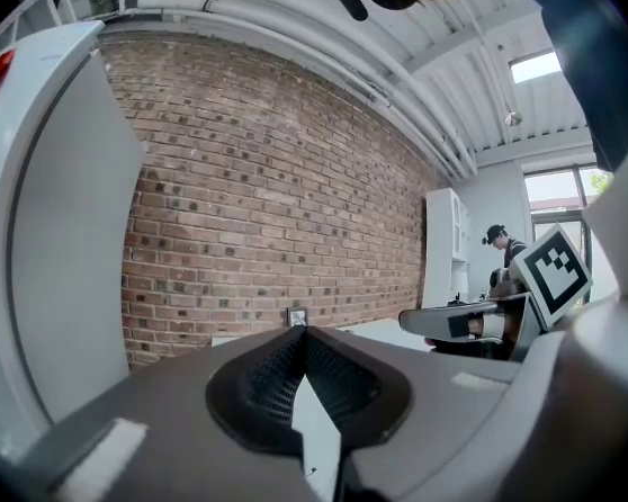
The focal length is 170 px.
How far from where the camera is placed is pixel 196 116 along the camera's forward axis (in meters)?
0.557

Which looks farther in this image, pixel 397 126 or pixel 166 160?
pixel 397 126

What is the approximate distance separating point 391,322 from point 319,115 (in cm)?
148.4

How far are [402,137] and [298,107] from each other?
116.8 centimetres

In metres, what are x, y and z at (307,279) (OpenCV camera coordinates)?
(-0.032, 0.151, 0.883)

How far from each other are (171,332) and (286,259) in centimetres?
62.2

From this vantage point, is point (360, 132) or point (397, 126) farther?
point (397, 126)

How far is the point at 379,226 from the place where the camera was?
1178 mm

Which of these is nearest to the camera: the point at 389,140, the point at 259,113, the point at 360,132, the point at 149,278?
the point at 149,278

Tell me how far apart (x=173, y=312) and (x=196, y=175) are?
1.949 ft

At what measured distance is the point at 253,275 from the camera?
2.417 ft

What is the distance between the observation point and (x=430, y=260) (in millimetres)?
1399

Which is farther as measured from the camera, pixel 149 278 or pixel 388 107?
pixel 388 107

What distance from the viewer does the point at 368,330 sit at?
97.1 centimetres

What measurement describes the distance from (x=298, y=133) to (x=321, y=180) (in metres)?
0.304

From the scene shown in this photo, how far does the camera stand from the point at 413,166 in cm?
148.5

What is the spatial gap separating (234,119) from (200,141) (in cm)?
20.6

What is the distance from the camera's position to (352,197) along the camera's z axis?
1.038m

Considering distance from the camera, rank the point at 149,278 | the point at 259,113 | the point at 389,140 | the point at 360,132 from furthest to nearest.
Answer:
the point at 389,140
the point at 360,132
the point at 259,113
the point at 149,278

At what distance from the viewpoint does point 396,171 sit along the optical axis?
1.312 metres

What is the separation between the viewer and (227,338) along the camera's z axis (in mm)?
667

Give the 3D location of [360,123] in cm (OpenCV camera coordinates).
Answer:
(37.3, -97.6, 109.8)

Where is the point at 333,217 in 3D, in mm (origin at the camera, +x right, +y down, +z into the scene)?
(114, -191, 961)
